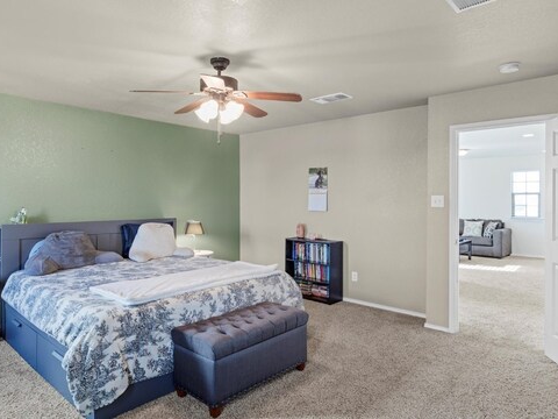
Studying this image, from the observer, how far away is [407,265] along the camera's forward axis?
487 centimetres

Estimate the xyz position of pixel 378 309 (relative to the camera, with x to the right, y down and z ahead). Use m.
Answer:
(1.25, 1.25, 5.04)

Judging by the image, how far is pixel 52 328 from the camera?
8.87 feet

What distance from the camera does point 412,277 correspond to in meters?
4.84

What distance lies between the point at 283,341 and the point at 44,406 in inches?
64.6

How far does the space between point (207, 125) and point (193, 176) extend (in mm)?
787

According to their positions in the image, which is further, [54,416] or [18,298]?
[18,298]

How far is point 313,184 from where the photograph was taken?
574 centimetres

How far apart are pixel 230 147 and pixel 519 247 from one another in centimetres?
731

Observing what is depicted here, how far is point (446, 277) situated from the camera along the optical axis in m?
4.19

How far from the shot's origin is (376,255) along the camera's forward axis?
16.9 feet

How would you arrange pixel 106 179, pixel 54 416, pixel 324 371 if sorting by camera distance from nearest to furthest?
pixel 54 416
pixel 324 371
pixel 106 179

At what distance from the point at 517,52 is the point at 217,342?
118 inches

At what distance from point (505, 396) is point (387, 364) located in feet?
2.74

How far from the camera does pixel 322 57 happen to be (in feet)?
10.2

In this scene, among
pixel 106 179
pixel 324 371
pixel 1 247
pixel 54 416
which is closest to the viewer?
pixel 54 416

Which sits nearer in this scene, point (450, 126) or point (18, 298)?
point (18, 298)

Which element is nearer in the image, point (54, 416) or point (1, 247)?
point (54, 416)

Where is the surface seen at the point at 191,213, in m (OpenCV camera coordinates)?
(-1.31, 0.06, 5.89)

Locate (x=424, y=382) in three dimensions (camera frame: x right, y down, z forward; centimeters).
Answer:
(109, 129, 300)

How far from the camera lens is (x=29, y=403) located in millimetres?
2615

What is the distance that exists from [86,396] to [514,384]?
2957 millimetres

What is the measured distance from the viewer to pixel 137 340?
8.36ft
